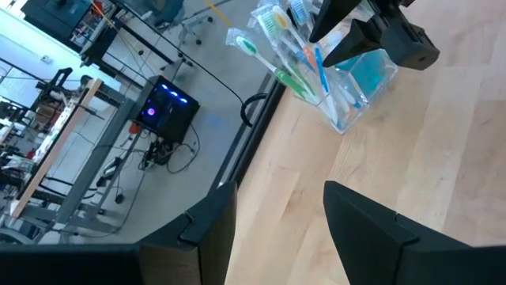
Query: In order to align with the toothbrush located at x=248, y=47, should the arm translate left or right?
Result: left
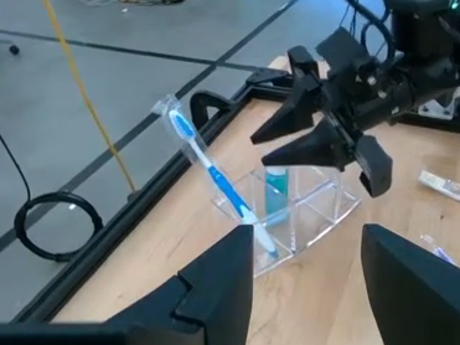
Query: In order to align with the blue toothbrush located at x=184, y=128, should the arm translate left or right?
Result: left
